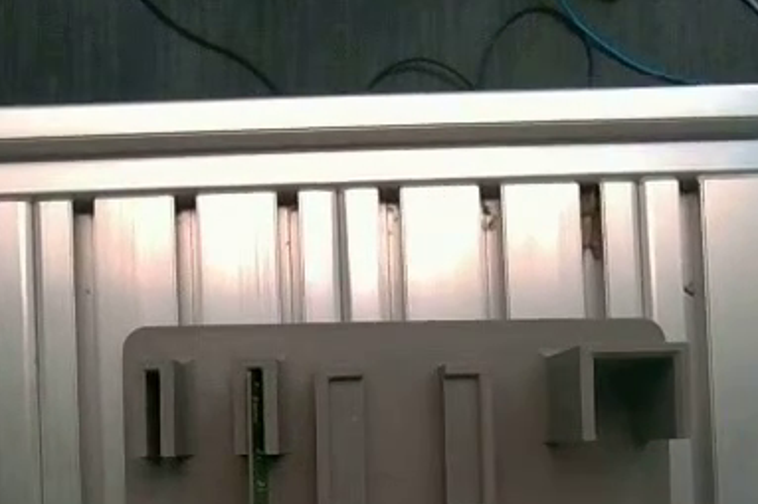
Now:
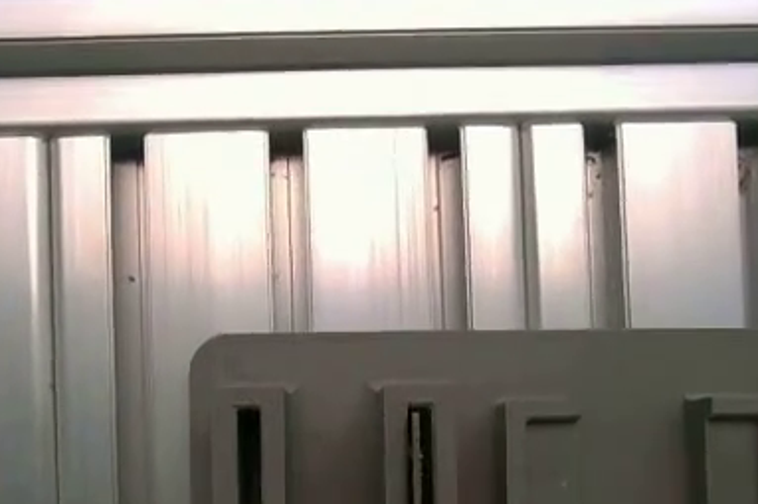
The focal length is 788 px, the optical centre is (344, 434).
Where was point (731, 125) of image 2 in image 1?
[476, 188]
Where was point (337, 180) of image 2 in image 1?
[217, 226]
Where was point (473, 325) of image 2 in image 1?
[307, 318]
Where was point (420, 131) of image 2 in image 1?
[272, 194]
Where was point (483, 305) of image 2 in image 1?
[313, 305]
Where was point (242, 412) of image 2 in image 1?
[149, 373]
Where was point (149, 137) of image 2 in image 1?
[97, 200]
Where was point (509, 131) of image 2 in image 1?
[330, 194]
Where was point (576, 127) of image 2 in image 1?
[374, 190]
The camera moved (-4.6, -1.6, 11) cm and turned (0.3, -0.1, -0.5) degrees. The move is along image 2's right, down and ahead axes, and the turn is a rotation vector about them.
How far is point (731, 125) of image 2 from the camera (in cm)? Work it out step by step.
Same point in image 1: (476, 188)
Lens distortion: small
Corrected for the turn = (476, 188) rotated by (-0.3, 0.1, 0.5) degrees = (479, 194)
Shift in x = 479 − 731 = -252 px
Pixels from centre = 479 − 344 = 135 px
Depth = (focal length × move right − pixels from centre × move ahead) / shift = (788 × (-4.6) − 135 × 11) / (-252) = (-3624.8 − 1485) / (-252) = -5109.8 / (-252) = 20.3 cm
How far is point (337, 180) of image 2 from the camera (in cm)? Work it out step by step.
Same point in image 1: (217, 226)
Lens distortion: small
Corrected for the turn = (217, 226) rotated by (-0.3, 0.1, 0.5) degrees = (220, 229)
Shift in x = 220 − 337 = -117 px
Pixels from centre = 220 − 344 = -124 px
Depth = (focal length × move right − pixels from centre × move ahead) / shift = (788 × (-4.6) − (-124) × 11) / (-117) = (-3624.8 − (-1364)) / (-117) = -2260.8 / (-117) = 19.3 cm
